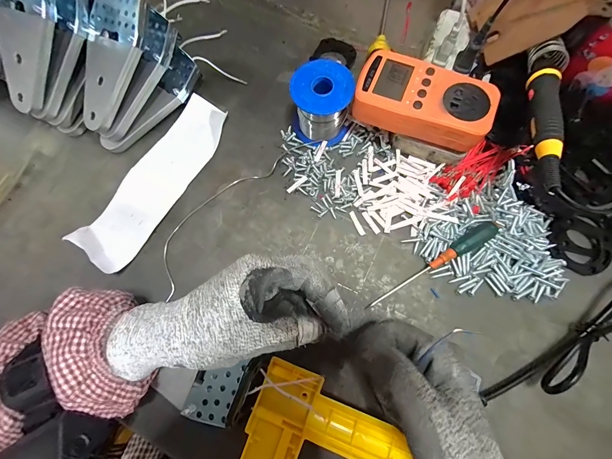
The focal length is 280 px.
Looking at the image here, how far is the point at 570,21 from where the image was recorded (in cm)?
26.0

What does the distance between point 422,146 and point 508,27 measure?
149mm

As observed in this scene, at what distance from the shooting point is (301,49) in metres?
0.36

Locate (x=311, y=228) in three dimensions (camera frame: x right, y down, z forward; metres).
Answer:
(0.006, -0.001, 0.301)

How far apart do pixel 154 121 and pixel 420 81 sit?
11.40 inches

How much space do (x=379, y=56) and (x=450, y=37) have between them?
0.08 m

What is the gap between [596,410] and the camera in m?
0.25

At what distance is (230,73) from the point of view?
13.75 inches

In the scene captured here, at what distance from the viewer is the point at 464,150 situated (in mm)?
281

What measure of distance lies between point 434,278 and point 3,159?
1.650ft

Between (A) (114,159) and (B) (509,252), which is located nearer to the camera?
(B) (509,252)

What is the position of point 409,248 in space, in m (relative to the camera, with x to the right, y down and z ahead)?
(0.107, 0.020, 0.293)

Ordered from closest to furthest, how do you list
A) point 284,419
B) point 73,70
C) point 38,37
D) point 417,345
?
point 417,345, point 284,419, point 38,37, point 73,70

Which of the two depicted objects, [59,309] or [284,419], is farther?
[284,419]

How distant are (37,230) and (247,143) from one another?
0.24 m

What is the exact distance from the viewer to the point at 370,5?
1.252 ft

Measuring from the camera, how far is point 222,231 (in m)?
0.30

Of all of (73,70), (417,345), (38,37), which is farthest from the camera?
(73,70)

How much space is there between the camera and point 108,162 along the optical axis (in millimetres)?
325

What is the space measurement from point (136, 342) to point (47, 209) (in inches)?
9.19

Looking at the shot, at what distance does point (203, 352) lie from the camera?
17.8 cm

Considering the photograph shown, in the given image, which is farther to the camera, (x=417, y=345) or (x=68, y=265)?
(x=68, y=265)

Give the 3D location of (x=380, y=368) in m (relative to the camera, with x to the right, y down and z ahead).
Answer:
(0.047, 0.088, 0.179)
